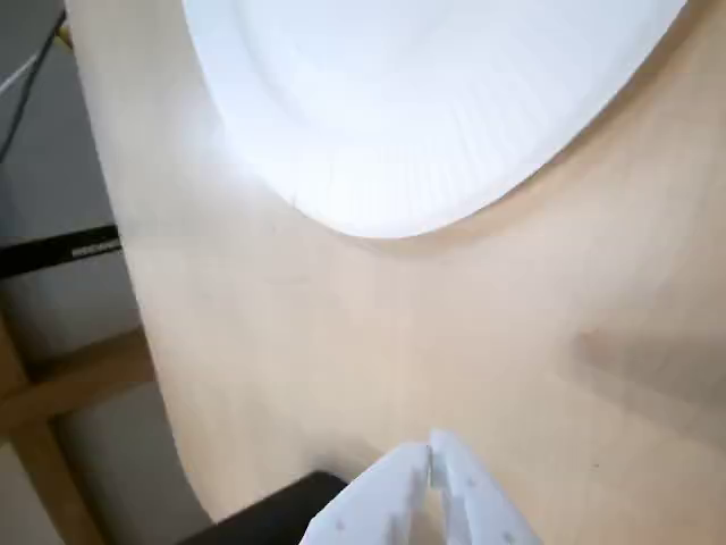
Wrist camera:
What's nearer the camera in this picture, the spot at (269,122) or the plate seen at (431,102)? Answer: plate seen at (431,102)
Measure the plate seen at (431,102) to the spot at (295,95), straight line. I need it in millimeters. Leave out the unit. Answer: 62
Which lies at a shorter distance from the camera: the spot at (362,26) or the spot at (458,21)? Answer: spot at (458,21)
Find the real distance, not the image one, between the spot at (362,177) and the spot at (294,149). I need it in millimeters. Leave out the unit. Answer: 37
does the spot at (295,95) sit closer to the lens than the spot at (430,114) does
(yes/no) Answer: no
